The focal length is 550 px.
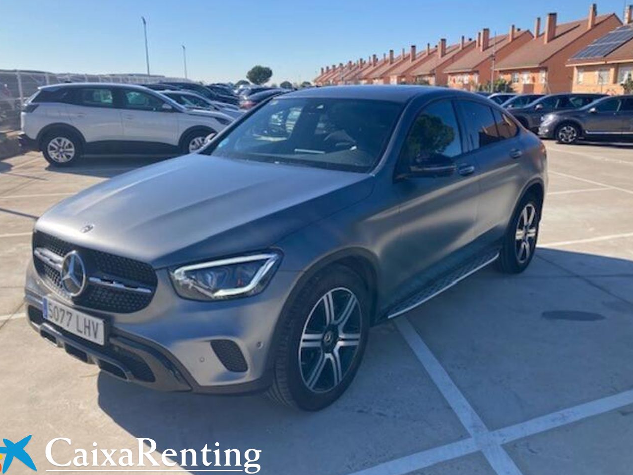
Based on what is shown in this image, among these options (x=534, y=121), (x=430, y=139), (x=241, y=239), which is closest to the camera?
(x=241, y=239)

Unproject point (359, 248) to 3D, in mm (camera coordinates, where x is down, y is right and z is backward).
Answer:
(64, 240, -3083)

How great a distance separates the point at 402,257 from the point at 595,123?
17539 millimetres

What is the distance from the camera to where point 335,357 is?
313 centimetres

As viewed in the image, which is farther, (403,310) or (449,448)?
(403,310)

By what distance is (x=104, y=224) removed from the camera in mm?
2845

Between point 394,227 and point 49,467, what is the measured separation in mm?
2251

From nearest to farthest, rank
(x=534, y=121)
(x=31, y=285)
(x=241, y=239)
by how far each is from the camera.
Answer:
1. (x=241, y=239)
2. (x=31, y=285)
3. (x=534, y=121)

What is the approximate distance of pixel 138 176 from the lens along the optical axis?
3700 mm

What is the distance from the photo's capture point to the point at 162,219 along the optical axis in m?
2.82

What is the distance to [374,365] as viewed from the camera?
364 cm

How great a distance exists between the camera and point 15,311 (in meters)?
4.41

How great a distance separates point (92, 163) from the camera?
12.7 meters

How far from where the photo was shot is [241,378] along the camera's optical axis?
8.54ft

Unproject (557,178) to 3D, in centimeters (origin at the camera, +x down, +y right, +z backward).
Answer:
(-120, 495, -1131)

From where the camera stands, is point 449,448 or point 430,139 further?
point 430,139

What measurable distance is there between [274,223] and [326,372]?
946 mm

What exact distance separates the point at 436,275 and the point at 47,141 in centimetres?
1032

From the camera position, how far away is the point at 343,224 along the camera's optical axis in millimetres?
2997

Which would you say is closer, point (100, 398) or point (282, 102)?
point (100, 398)

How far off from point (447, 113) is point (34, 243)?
9.90 feet

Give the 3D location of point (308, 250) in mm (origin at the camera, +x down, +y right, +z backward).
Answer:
(67, -38, -2750)

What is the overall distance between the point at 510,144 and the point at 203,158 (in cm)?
279
